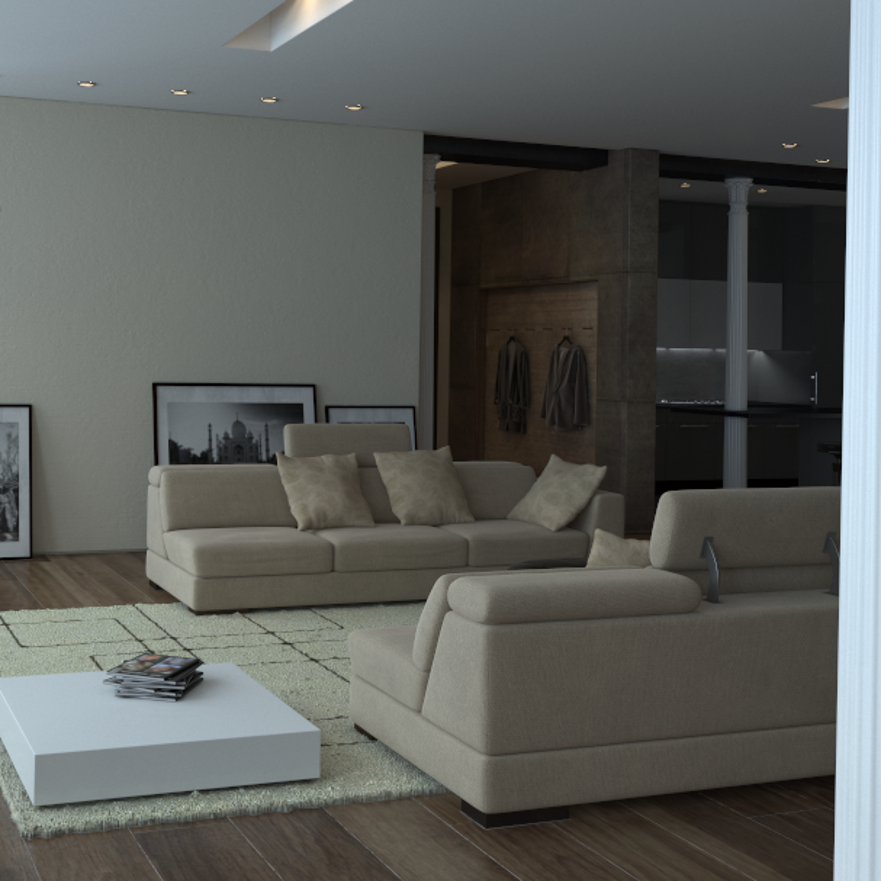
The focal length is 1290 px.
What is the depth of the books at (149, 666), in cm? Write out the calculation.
Endpoints: (111, 668), (194, 670)
True size ≈ 29.4 cm
Size in the image = sqrt((194 - 111)^2 + (670 - 668)^2) = 83 px
Distance = focal length * true size / size in the image = 1290 * 29.4 / 83 = 456.9 cm
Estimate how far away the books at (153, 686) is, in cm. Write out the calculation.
Endpoints: (115, 690), (201, 680)
True size ≈ 30.5 cm
Size in the image = sqrt((201 - 115)^2 + (690 - 680)^2) = 87 px
Distance = focal length * true size / size in the image = 1290 * 30.5 / 87 = 452.2 cm
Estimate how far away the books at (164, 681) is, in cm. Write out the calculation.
Endpoints: (115, 685), (203, 677)
True size ≈ 30.7 cm
Size in the image = sqrt((203 - 115)^2 + (685 - 677)^2) = 88 px
Distance = focal length * true size / size in the image = 1290 * 30.7 / 88 = 450.0 cm
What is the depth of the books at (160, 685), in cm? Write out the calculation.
Endpoints: (104, 682), (203, 675)
True size ≈ 35.0 cm
Size in the image = sqrt((203 - 104)^2 + (682 - 675)^2) = 99 px
Distance = focal length * true size / size in the image = 1290 * 35.0 / 99 = 456.1 cm
